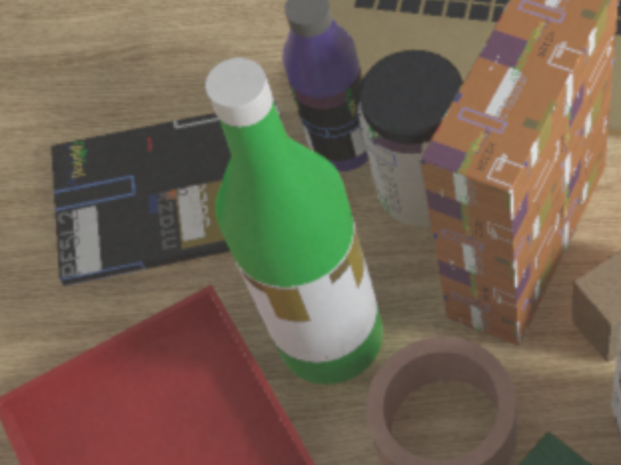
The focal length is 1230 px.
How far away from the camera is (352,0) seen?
3.366ft

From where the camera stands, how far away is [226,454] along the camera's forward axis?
856 millimetres

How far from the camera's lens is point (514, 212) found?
0.71 m

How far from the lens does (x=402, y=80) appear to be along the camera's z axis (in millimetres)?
839

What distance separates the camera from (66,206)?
3.188 ft

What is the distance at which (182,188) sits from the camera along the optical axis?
96.3 cm
